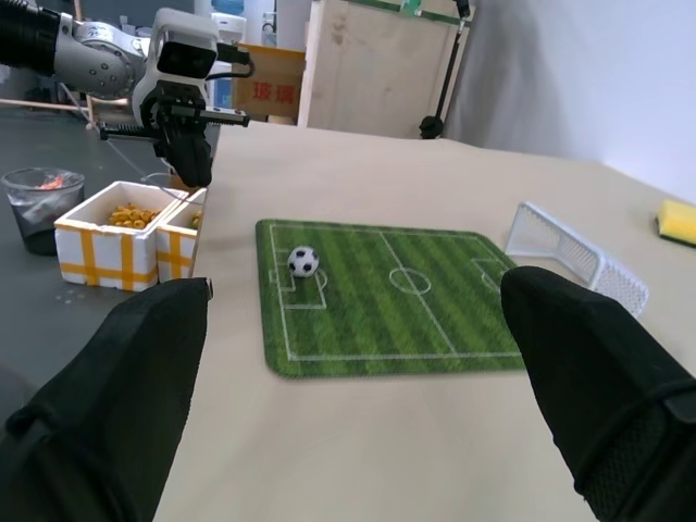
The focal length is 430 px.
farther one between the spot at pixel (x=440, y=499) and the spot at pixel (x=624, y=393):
The spot at pixel (x=440, y=499)
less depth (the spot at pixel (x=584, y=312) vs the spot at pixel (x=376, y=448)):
The spot at pixel (x=584, y=312)
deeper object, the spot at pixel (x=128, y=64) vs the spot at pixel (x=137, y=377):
The spot at pixel (x=128, y=64)
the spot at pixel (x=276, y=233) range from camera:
15 inches
